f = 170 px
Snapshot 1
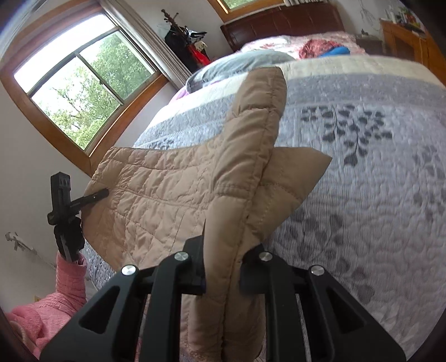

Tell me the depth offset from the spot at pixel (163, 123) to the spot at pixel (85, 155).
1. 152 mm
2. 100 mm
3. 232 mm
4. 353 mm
4.
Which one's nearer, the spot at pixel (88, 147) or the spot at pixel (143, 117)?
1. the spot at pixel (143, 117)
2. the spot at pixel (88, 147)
2.
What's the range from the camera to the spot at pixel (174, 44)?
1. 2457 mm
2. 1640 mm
2.
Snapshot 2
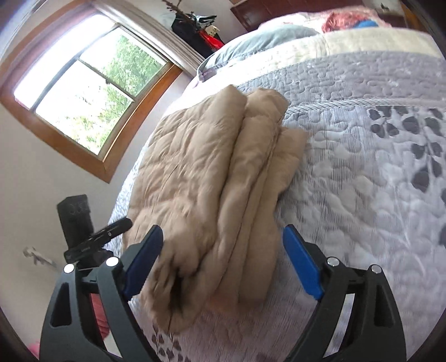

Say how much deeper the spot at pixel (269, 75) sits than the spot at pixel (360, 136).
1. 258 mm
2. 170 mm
2.
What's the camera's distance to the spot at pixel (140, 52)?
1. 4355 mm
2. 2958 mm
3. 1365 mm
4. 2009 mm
3.
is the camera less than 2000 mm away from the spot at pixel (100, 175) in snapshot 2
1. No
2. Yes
2.
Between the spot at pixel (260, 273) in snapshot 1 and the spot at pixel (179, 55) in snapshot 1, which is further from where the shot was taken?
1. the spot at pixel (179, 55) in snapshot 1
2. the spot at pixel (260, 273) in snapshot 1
1.
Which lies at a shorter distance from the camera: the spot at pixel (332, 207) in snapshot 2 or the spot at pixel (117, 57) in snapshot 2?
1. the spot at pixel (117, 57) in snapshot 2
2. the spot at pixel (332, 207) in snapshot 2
2.
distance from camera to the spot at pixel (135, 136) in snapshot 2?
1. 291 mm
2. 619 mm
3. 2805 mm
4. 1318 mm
4.
